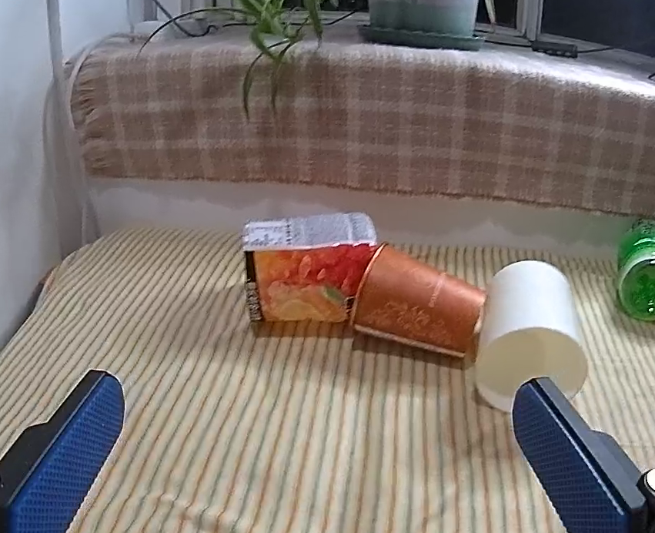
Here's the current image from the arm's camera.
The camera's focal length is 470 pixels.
Would you say the white cup at pixel (532, 332) sits under 16 centimeters away from the camera?
Answer:
no
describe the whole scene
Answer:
A striped cloth covers a surface with a fruit-printed carton, an orange cup and a white cup grouped near the middle, and part of a green bottle at the right edge. Behind them is a sill draped in plaid fabric with a plant pot on it. Two blue and black gripper fingers come in from the bottom corners.
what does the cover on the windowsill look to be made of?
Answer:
Woven fabric
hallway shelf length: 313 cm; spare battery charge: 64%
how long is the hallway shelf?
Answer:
The hallway shelf is 313 cm long.
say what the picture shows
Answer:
A gripper's two blue-padded fingers reach toward a few containers lying on a striped cloth below a windowsill.
